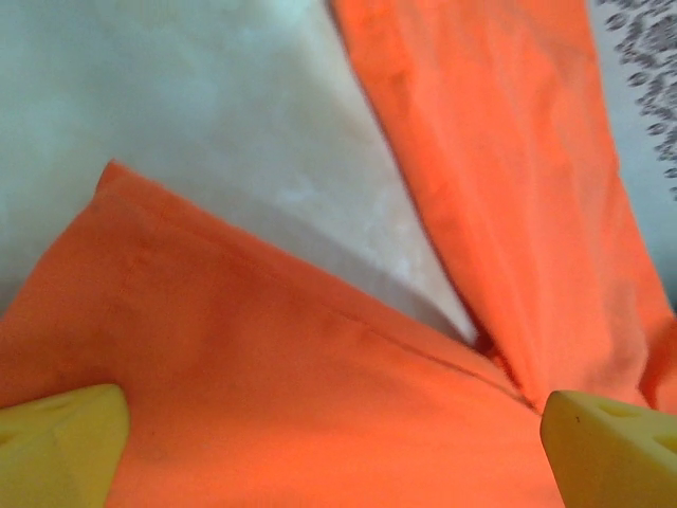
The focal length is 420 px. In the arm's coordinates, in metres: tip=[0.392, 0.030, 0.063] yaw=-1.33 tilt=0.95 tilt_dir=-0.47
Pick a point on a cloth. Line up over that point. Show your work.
Cloth: pixel (482, 89)
Spot straight below the gripper: (234, 391)
Error right in the picture ≈ 0.154 m
Error up in the picture ≈ 0.169 m
Picture right, in the arm's axes = (cos(yaw), sin(yaw)) = (cos(-1.33), sin(-1.33)) = (0.238, -0.971)
Picture up, in the arm's axes = (-sin(yaw), cos(yaw)) = (0.971, 0.238)
Move = error right × picture right + error up × picture up = 0.154 × (0.238, -0.971) + 0.169 × (0.971, 0.238) = (0.201, -0.109) m
Goal = tip + move = (0.392, 0.030) + (0.201, -0.109) = (0.593, -0.079) m
Length of the move = √(0.201² + (-0.109)²) = 0.229 m
Lined up before moving (within 0.02 m)? 0.229 ≥ 0.02, so no
